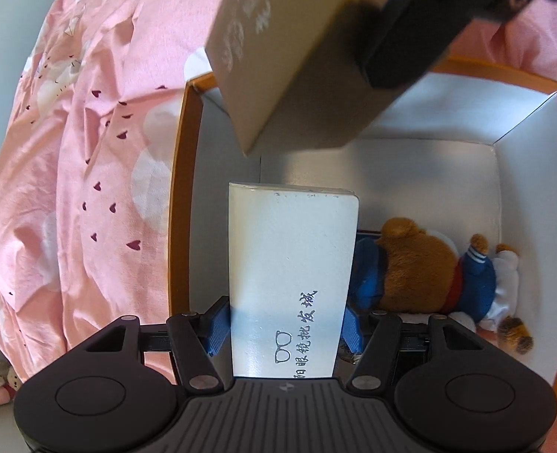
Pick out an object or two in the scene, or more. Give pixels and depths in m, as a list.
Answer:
- orange-rimmed box (181,195): 0.135 m
- plush bear (428,270): 0.132 m
- white carton (291,270): 0.105 m

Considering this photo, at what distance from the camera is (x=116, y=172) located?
22.6cm

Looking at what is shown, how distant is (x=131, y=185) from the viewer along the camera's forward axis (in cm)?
22.3

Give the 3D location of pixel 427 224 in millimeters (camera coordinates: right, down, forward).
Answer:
(108, -3, 186)

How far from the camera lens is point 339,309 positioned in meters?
0.109

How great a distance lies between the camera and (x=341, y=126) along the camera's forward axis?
67 millimetres

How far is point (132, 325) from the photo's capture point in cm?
8.5

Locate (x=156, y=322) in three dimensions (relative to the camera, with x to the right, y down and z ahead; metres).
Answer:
(-0.109, 0.083, 0.222)

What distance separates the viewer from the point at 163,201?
8.94 inches

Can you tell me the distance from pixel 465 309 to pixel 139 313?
250 mm

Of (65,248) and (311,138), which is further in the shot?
(65,248)

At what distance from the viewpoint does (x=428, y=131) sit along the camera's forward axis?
170mm

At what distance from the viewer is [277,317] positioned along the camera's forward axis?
110 millimetres

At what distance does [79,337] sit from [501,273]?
428 mm

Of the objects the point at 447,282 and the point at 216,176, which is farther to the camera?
the point at 216,176

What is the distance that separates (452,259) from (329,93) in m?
0.122

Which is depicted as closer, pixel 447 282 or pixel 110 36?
pixel 447 282

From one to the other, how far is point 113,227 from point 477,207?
0.305m
